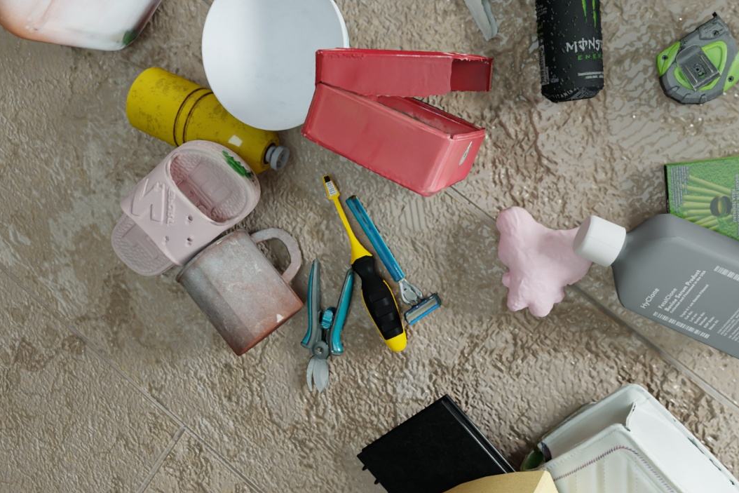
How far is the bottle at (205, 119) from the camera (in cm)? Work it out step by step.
Opposite edges: (129, 90), (287, 162)
Real span: about 17.8 cm
Apparent span = sqrt((287 - 129)^2 + (162 - 90)^2) = 174 px
Focal length: about 640 px
Depth = focal length * real span / apparent span = 640 * 17.8 / 174 = 65.5 cm
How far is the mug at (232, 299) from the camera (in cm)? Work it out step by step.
Opposite edges: (205, 315), (297, 242)
Real span: about 12.4 cm
Apparent span = sqrt((297 - 205)^2 + (315 - 242)^2) = 117 px
Depth = focal length * real span / apparent span = 640 * 12.4 / 117 = 67.8 cm
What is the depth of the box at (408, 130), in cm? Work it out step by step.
Opposite edges: (301, 130), (484, 130)
Real span: about 15.9 cm
Apparent span = 484 - 301 = 183 px
Depth = focal length * real span / apparent span = 640 * 15.9 / 183 = 55.6 cm
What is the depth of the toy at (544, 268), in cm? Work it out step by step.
Opposite edges: (518, 206), (518, 310)
Real span: about 9.6 cm
Apparent span = 310 - 206 = 104 px
Depth = focal length * real span / apparent span = 640 * 9.6 / 104 = 59.1 cm
